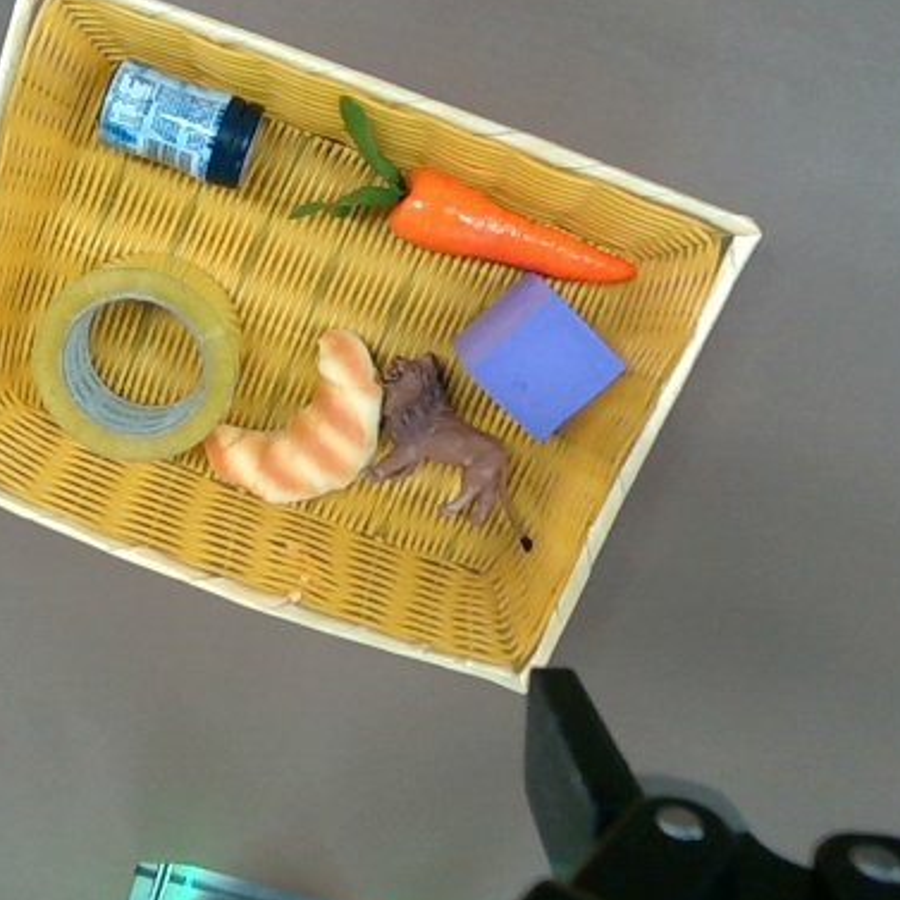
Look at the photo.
**If the image is read out row by row starting from the top, is the tape reached after the orange toy carrot?
1) no
2) yes**
2

**Is the claim 'the croissant is not on the left side of the photo' correct?
1) yes
2) no**
2

**Sweeping your eyes across the image from left to right, which do you reach first, the tape or the croissant?
1) the croissant
2) the tape**
2

**To find the orange toy carrot in the image after spotting the tape, should I look left or right?
1) left
2) right**
2

